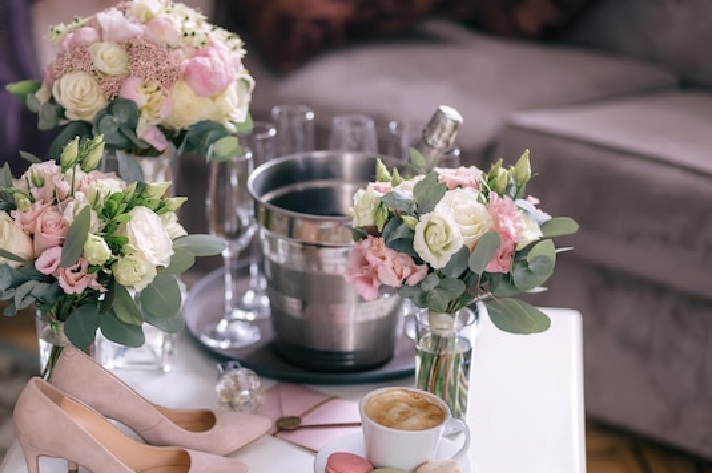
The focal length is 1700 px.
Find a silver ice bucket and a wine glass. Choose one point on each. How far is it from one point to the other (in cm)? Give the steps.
Silver ice bucket: pixel (318, 263), depth ≈ 173.7 cm
Wine glass: pixel (237, 239), depth ≈ 187.0 cm
Gap across the image ≈ 9.2 cm
Depth gap = 187.0 - 173.7 = 13.3 cm
Total distance = sqrt(gap across the image^2 + depth gap^2) = sqrt(9.2^2 + 13.3^2) = 16.2 cm
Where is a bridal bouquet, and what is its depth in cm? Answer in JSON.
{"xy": [73, 245], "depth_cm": 152.7}
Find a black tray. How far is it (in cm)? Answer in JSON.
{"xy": [265, 351], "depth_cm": 183.7}
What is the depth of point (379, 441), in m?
1.557
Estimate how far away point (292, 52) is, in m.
2.544
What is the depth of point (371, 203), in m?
1.590
